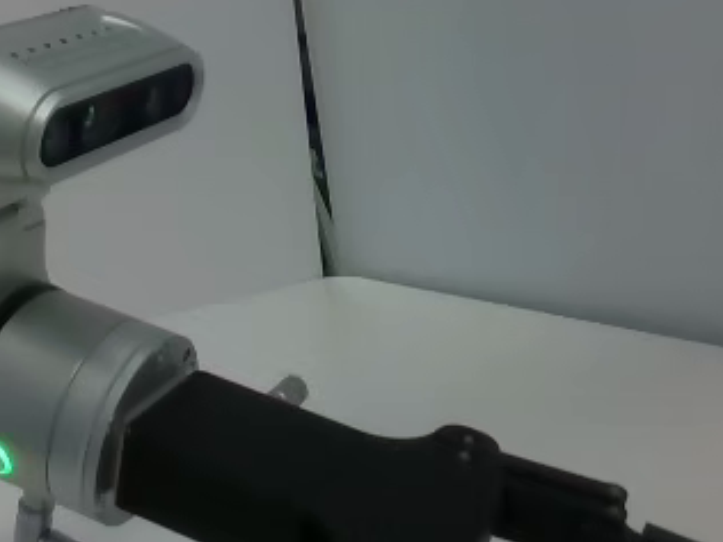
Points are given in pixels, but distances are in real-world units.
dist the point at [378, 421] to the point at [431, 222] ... 27.2 centimetres.
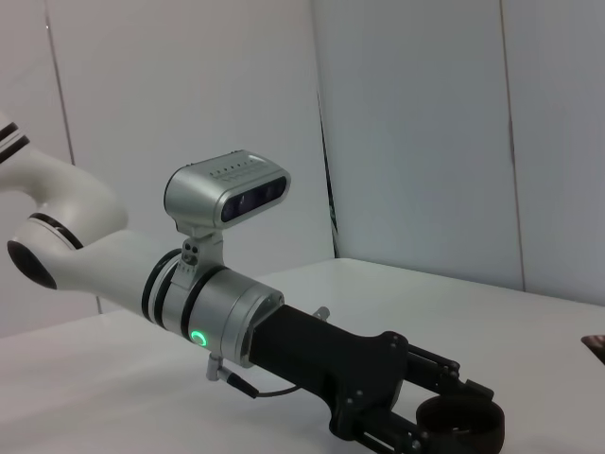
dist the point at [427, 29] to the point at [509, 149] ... 19.1 centimetres.
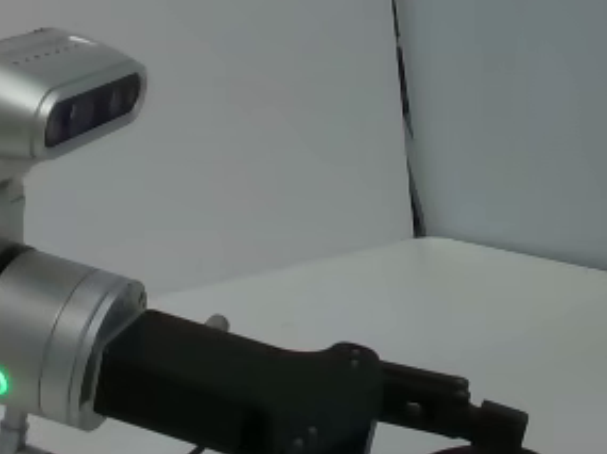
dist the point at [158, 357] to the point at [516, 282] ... 44.6 centimetres.
